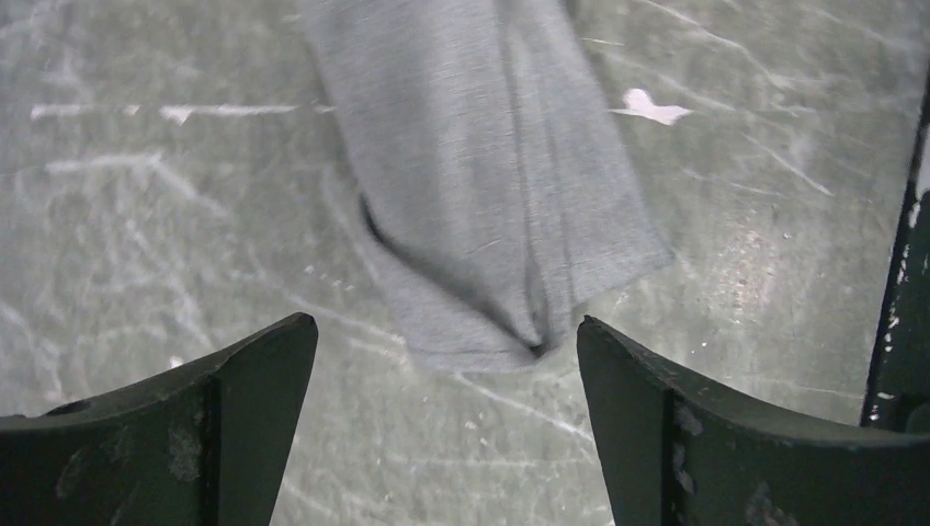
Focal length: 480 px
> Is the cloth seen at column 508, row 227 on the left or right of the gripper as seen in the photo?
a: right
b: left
a: right
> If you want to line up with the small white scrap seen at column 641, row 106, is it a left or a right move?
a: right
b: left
a: right
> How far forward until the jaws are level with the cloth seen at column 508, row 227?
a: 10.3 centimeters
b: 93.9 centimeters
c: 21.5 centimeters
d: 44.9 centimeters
a: 10.3 centimeters
